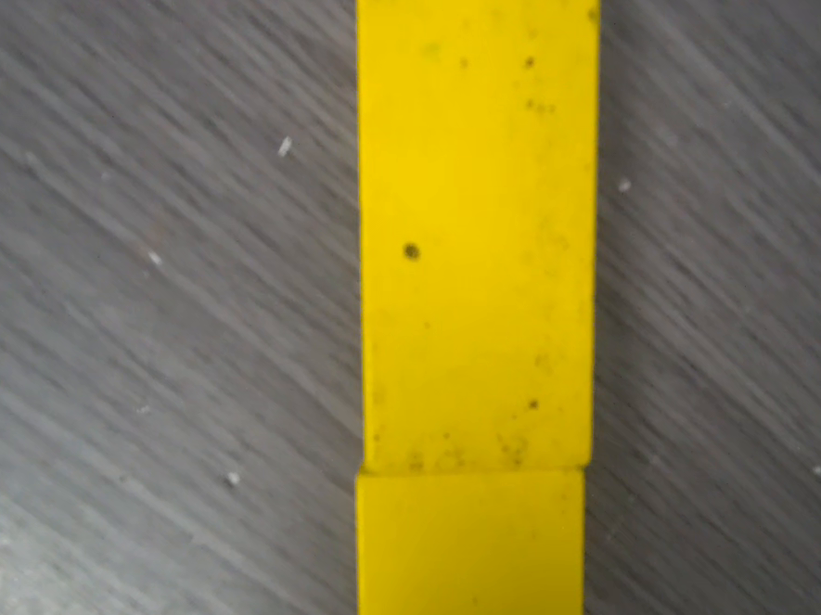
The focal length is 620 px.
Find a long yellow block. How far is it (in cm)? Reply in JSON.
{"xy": [476, 23], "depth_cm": 7.5}
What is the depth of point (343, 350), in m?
0.091
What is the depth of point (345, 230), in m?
0.090
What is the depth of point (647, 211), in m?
0.094
